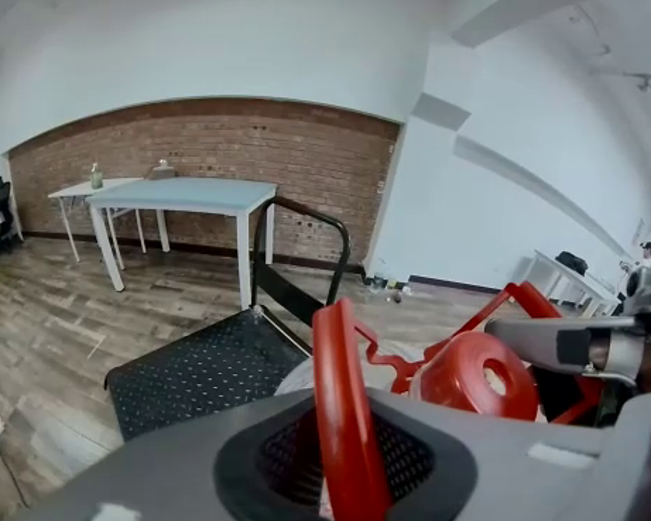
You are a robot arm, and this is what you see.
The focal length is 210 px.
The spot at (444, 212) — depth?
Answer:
approx. 183.3 centimetres
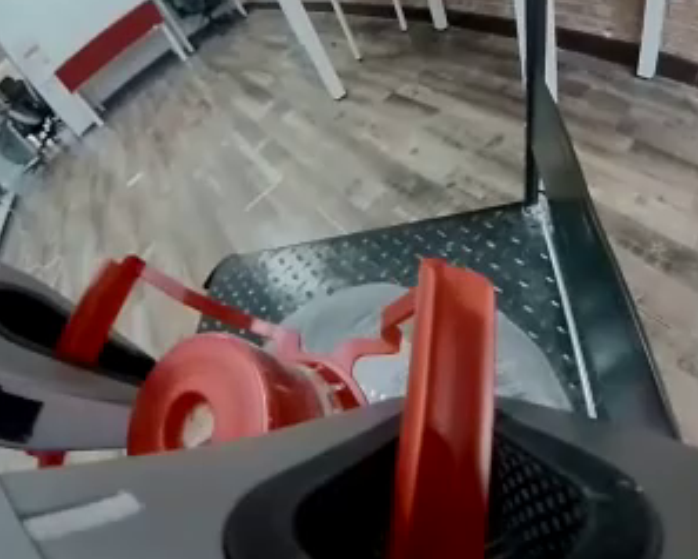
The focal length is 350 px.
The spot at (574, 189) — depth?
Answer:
approx. 26.1 centimetres
